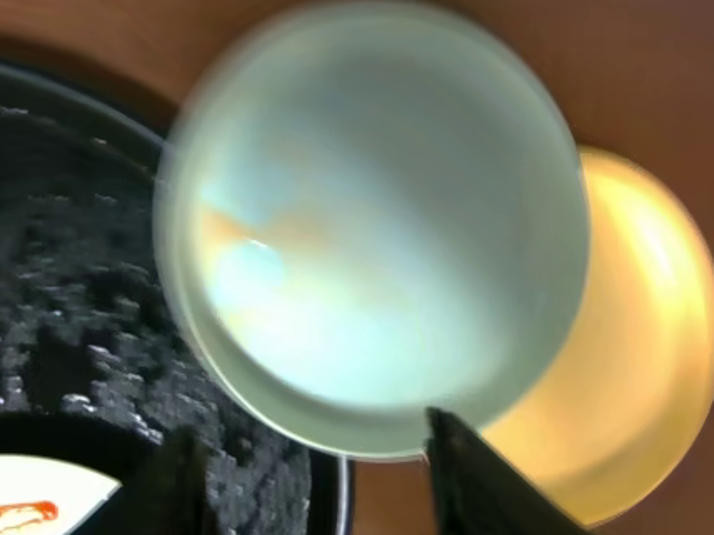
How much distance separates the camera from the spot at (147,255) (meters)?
Depth: 0.228 meters.
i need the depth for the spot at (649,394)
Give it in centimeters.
30.7 centimeters.
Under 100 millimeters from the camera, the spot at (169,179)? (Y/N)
N.
